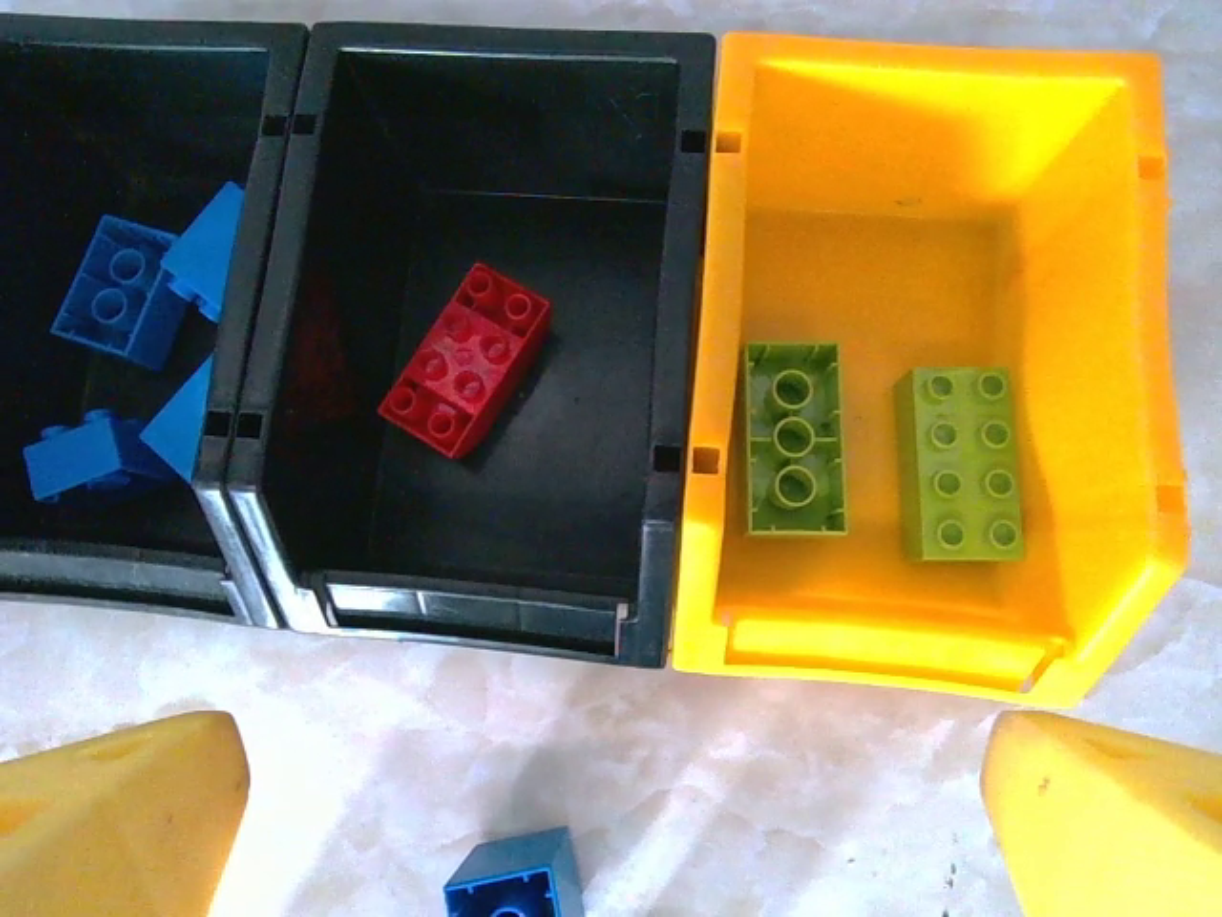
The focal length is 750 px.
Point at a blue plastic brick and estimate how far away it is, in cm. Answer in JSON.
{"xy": [121, 310], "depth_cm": 27.8}
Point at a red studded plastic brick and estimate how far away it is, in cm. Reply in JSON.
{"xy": [478, 352], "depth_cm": 26.0}
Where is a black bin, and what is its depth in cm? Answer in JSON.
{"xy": [541, 157], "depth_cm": 26.3}
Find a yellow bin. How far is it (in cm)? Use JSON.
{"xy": [923, 205], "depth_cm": 26.8}
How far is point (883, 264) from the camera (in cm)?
27.4
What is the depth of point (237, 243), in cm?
21.0
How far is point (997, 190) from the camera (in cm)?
25.5
